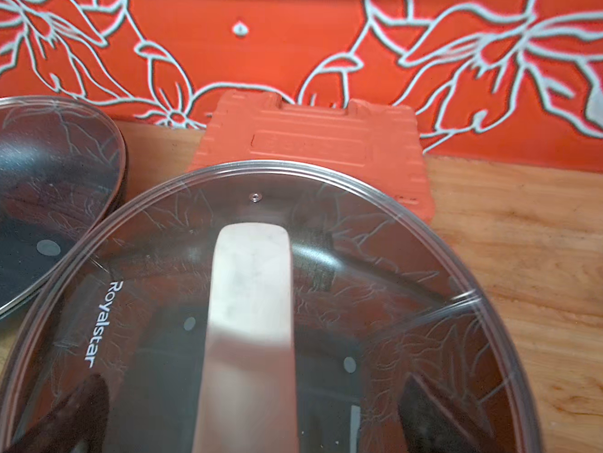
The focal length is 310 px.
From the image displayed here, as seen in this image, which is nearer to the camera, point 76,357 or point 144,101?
point 76,357

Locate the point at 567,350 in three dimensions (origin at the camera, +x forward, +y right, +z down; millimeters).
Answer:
(311, 229, 101)

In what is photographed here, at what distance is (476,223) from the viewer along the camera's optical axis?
15.46 inches

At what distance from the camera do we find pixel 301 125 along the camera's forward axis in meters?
0.391

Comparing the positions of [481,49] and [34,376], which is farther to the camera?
[481,49]

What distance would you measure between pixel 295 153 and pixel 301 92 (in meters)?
0.128

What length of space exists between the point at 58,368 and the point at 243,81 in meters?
0.390

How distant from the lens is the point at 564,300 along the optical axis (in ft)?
1.119

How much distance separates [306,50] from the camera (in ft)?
1.307

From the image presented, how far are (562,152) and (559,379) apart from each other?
0.309 metres

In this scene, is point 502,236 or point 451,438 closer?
point 451,438

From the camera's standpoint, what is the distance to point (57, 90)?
0.461 metres

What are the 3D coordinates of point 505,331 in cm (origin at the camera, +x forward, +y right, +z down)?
(21.3, 12.4, 6.0)

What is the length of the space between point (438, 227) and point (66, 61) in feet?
1.920

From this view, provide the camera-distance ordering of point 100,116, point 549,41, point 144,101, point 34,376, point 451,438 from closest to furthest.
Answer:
point 451,438, point 34,376, point 100,116, point 549,41, point 144,101

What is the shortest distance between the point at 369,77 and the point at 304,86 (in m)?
0.087

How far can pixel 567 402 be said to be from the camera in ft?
0.935

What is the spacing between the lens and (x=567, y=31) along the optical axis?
0.368 meters

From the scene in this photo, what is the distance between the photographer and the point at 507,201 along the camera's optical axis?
417mm

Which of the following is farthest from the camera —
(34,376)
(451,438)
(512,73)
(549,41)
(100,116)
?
(512,73)

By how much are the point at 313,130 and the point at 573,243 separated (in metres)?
0.309

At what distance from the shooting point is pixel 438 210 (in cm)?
40.2

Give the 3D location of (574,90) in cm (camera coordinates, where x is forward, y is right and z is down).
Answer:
(41.2, 31.9, -15.2)
